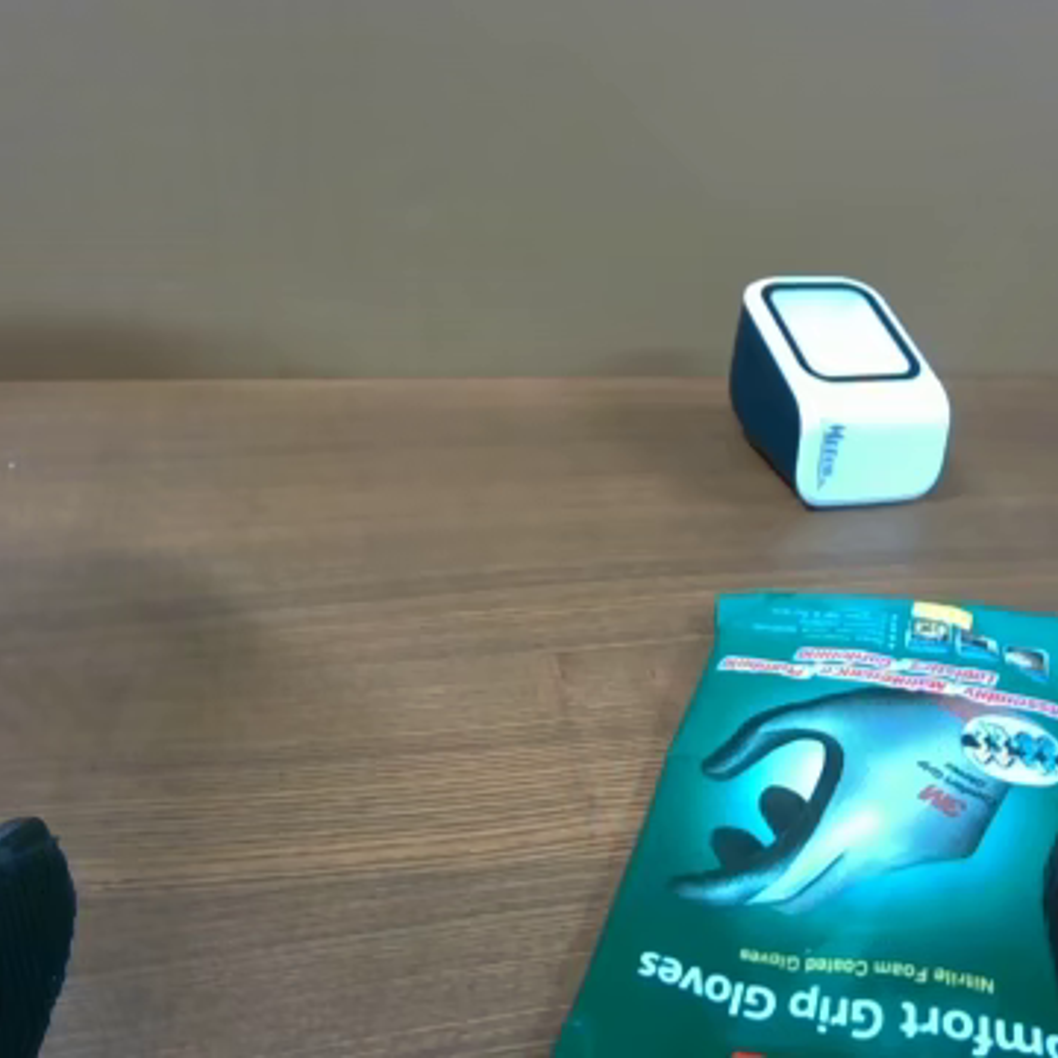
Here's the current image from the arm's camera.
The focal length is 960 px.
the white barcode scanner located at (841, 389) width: 4.7 in
